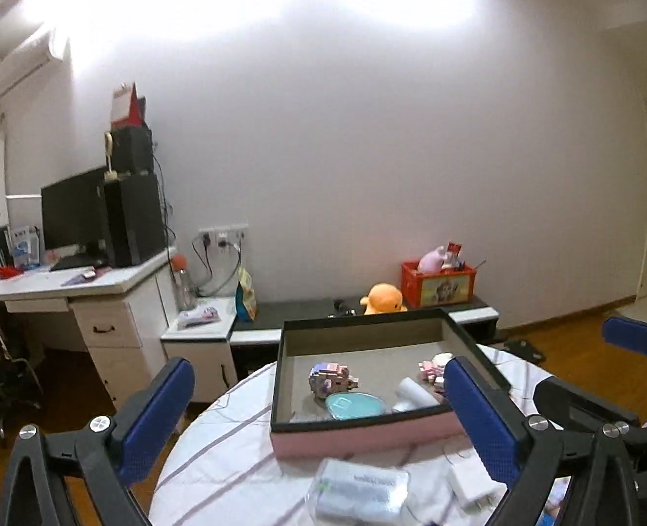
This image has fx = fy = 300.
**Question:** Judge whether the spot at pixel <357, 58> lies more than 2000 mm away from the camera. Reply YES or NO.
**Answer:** NO

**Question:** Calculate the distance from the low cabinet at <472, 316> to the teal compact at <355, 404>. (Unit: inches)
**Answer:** ~42.2 in

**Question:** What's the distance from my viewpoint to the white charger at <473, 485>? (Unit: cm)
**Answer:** ~20.1 cm

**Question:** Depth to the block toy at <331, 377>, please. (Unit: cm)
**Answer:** ~35.7 cm

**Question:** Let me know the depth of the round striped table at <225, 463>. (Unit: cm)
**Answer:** ~26.5 cm

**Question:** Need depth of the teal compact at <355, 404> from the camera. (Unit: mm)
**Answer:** ~318 mm

